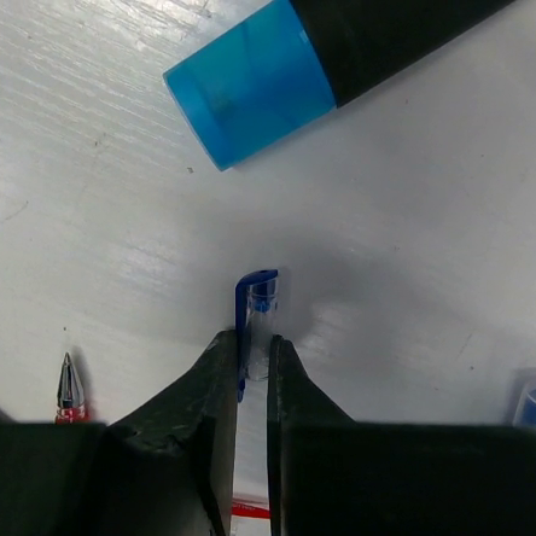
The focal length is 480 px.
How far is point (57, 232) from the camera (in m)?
0.134
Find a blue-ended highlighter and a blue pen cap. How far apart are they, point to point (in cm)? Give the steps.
Blue-ended highlighter: pixel (302, 57), depth ≈ 10.2 cm
Blue pen cap: pixel (256, 83), depth ≈ 10.5 cm
Offset in the image plane ≈ 1.1 cm
Depth offset = 10.5 - 10.2 = 0.3 cm
Total distance = sqrt(offset in the image plane^2 + depth offset^2) = sqrt(1.1^2 + 0.3^2) = 1.1 cm
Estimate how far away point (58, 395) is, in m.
0.153
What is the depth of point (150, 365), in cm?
15.5
